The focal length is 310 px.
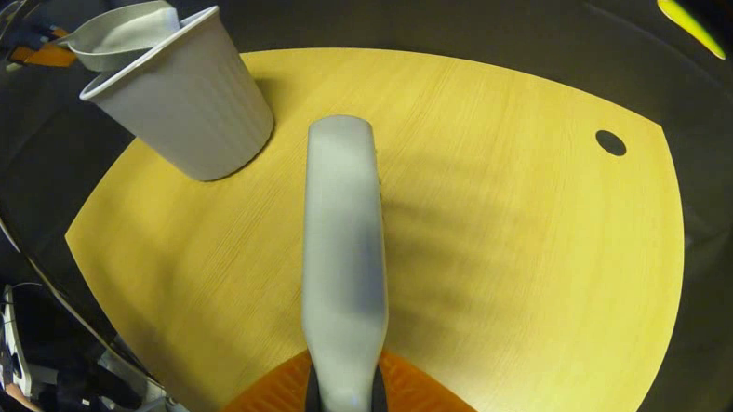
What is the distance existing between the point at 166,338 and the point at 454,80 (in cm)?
53.9

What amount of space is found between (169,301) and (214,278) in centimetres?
7.7

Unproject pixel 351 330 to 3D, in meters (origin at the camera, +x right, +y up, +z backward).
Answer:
(-0.005, -0.052, -0.101)

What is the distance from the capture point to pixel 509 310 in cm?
22.9

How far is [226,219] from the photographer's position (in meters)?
0.323

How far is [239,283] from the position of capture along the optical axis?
0.927 ft

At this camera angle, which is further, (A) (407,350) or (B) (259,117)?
(B) (259,117)

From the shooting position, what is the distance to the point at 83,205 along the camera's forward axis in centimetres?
41.8

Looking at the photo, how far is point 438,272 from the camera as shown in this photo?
0.849ft

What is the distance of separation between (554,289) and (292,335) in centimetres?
25.4

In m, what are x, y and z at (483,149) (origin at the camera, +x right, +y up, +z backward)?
(0.134, 0.076, -0.318)

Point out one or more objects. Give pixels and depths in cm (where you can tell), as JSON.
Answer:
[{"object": "small broom", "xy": [344, 249], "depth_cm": 11.3}, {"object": "desktop", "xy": [532, 267], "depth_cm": 24.4}, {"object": "dustpan", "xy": [118, 35]}, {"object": "garbage bin", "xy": [188, 105], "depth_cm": 24.2}]

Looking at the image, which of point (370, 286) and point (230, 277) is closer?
point (370, 286)

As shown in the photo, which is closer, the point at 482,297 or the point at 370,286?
the point at 370,286

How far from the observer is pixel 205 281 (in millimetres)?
289

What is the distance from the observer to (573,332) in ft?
0.668

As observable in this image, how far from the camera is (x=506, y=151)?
1.023 feet

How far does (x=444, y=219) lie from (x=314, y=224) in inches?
7.52
